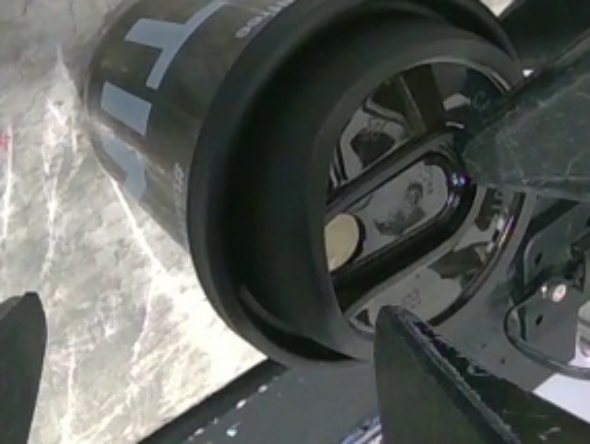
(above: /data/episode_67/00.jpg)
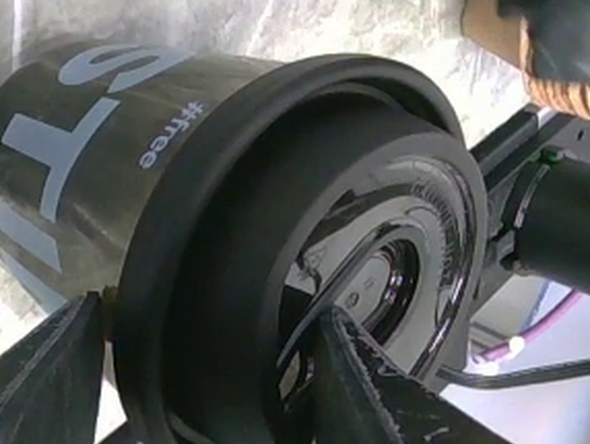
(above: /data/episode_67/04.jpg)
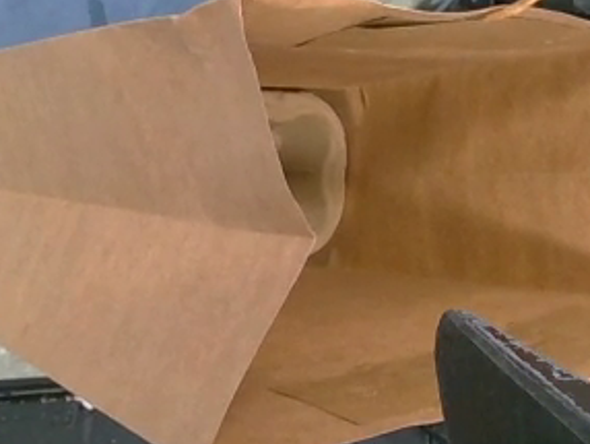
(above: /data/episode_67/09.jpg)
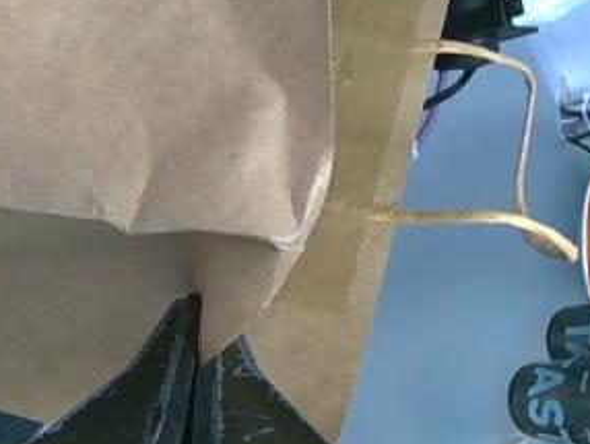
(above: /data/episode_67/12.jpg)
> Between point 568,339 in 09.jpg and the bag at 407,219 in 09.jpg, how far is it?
About 187 mm apart.
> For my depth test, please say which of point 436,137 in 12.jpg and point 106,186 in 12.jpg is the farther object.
It would be point 436,137 in 12.jpg.
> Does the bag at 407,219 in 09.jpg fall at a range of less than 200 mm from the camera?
No.
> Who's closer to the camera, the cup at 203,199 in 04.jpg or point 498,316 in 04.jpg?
It looks like the cup at 203,199 in 04.jpg is nearer.
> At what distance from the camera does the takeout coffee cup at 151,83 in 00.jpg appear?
I'd say 193 mm.
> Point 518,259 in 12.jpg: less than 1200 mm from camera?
Yes.
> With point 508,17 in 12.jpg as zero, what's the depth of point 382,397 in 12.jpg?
114 mm behind.
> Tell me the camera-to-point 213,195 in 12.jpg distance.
118 mm, roughly.
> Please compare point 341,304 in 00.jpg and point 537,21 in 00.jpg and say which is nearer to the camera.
Point 341,304 in 00.jpg is the nearer one.
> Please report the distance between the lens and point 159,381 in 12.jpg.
101 mm or so.
